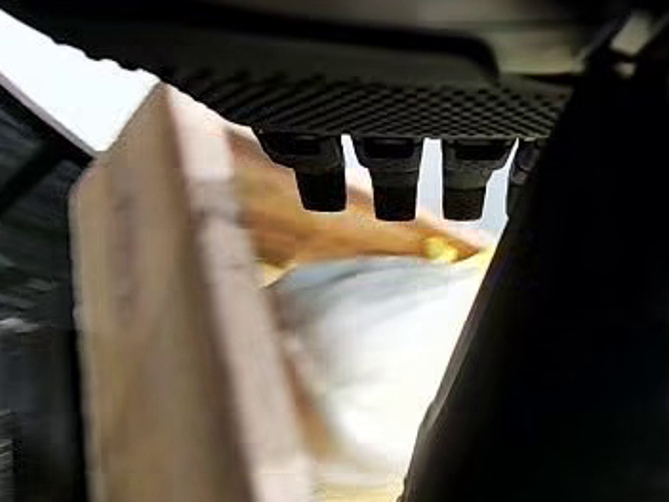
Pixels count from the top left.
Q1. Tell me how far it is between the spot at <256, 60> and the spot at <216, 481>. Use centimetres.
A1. 7.9 centimetres.

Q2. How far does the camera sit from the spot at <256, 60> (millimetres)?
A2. 68 millimetres.

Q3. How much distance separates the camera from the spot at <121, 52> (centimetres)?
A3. 6.9 centimetres.

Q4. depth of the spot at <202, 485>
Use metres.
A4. 0.114 metres.

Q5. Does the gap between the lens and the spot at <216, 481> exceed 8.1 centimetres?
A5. Yep.

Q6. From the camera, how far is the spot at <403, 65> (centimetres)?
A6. 6.4 centimetres.

